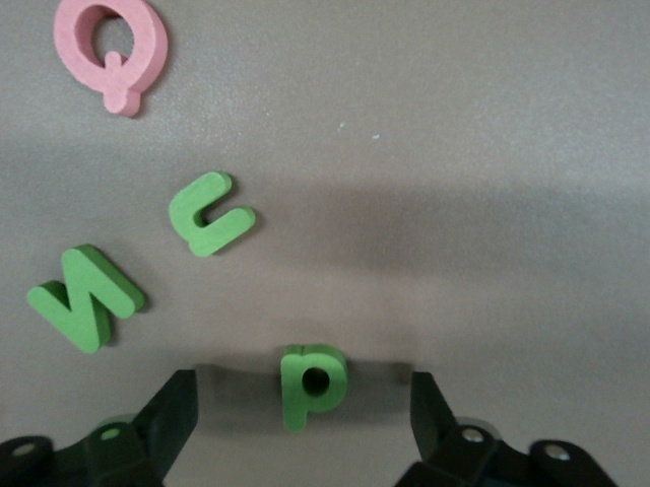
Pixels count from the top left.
Straight-line distance, the surface at <151, 186> to the surface at <196, 88>: 3.8 centimetres.
The surface at <85, 265> and the surface at <98, 63> sit about 6.8 centimetres from each other.
Relative to the camera, the surface at <196, 88> sits at a depth of 13.3 centimetres.
Along the camera's viewing axis, the surface at <186, 137> is 13.6 centimetres out.
